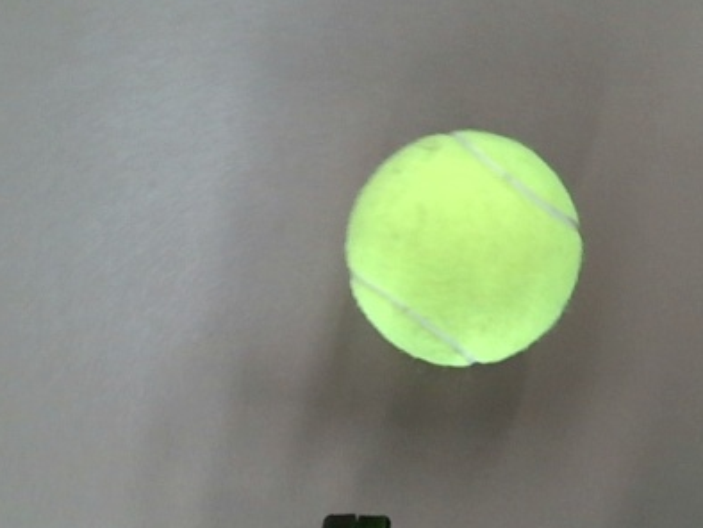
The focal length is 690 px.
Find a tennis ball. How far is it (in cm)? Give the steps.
Location: (461, 239)
Edge pixels: (445, 135), (483, 362)
Size in pixels = √((483 − 445)² + (362 − 135)²) = 230 px
True size ≈ 6.3 cm
Distance from the camera = focal length × true size ÷ size in pixels = 690 × 6.3 ÷ 230 = 18.9 cm
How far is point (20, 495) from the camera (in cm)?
22.1
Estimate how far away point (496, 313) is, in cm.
18.3
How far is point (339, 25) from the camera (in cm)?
21.3
